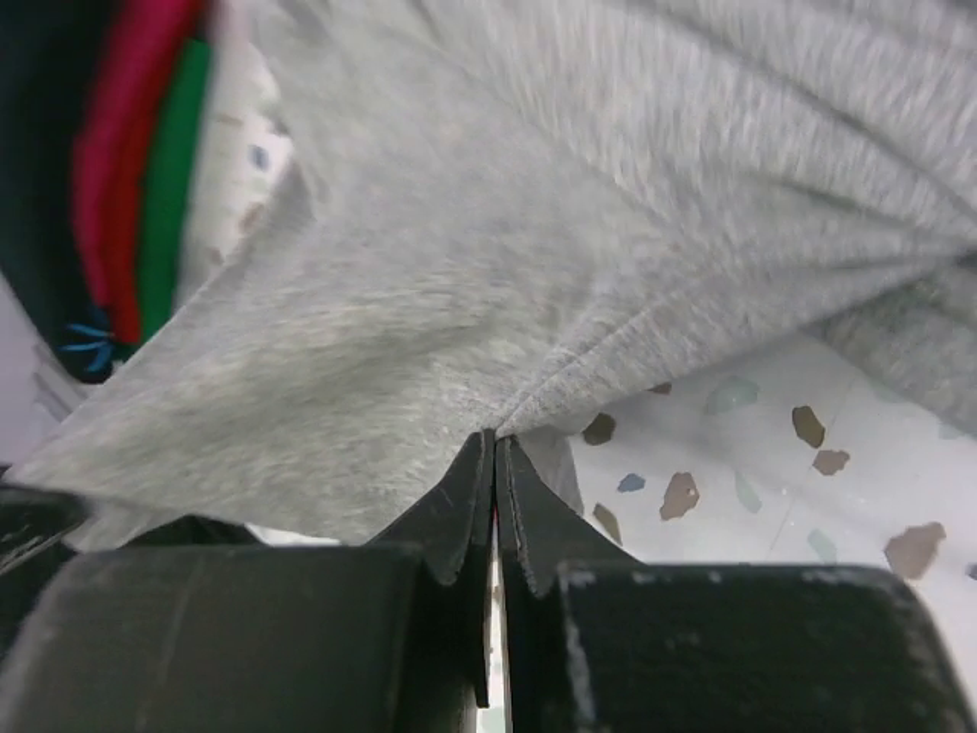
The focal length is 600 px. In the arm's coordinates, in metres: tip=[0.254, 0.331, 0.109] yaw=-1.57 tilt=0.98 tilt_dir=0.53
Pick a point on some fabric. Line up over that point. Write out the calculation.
Fabric: at (52, 38)
Going straight down, the gripper lands at: (644, 409)
Offset right in the picture ≈ -0.257 m
Offset up in the picture ≈ 0.166 m
Picture right, in the arm's axes = (cos(yaw), sin(yaw)) = (cos(-1.57), sin(-1.57)) = (0.001, -1.000)
Picture up, in the arm's axes = (-sin(yaw), cos(yaw)) = (1.000, 0.001)
Move = offset right * picture right + offset up * picture up = -0.257 * (0.001, -1.000) + 0.166 * (1.000, 0.001) = (0.166, 0.257) m
New position = tip + move = (0.254, 0.331) + (0.166, 0.257) = (0.420, 0.588) m
Length of the move = sqrt(0.166^2 + 0.257^2) = 0.306 m
Lined up already (within 0.02 m)? 0.306 >= 0.02, so no
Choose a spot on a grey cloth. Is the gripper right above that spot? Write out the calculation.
Grey cloth: at (547, 206)
Going straight down, the gripper lands at: (644, 409)
Offset right in the picture ≈ -0.015 m
Offset up in the picture ≈ 0.068 m
Picture right, in the arm's axes = (cos(yaw), sin(yaw)) = (cos(-1.57), sin(-1.57)) = (0.001, -1.000)
Picture up, in the arm's axes = (-sin(yaw), cos(yaw)) = (1.000, 0.001)
Move = offset right * picture right + offset up * picture up = -0.015 * (0.001, -1.000) + 0.068 * (1.000, 0.001) = (0.068, 0.015) m
New position = tip + move = (0.254, 0.331) + (0.068, 0.015) = (0.322, 0.346) m
Length of the move = sqrt(0.068^2 + 0.015^2) = 0.070 m
Lined up (within 0.02 m)? 0.070 >= 0.02, so no
